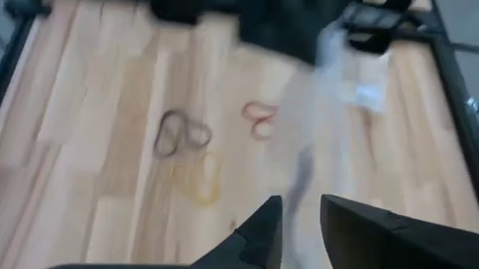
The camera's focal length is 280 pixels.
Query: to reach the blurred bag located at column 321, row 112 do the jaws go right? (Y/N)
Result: Y
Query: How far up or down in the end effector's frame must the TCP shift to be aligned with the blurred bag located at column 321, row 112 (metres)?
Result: 0.041 metres down.
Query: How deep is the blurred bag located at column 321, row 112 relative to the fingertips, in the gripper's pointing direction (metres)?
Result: Approximately 0.373 metres.
